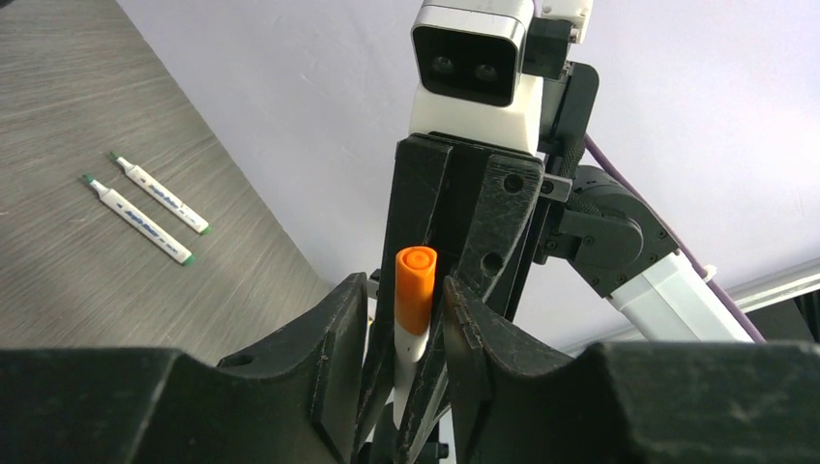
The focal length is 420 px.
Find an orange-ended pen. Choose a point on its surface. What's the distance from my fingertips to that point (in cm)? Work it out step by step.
Where the fingertips would meet: pixel (402, 284), depth ≈ 14.9 cm
Orange-ended pen: pixel (417, 256), depth ≈ 13.6 cm
Ahead = object depth − fingertip depth = 13.6 − 14.9 = -1.3 cm
Right of the fingertips ≈ 0.5 cm
Down from the fingertips ≈ -1.1 cm
Total distance = √(ahead² + right² + down²) = √((-1.3)² + 0.5² + (-1.1)²) = 1.8 cm
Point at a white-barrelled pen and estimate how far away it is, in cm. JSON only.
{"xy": [112, 198], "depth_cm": 34.6}
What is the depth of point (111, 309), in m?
0.314
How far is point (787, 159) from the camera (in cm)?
56.6
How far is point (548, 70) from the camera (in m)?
0.162
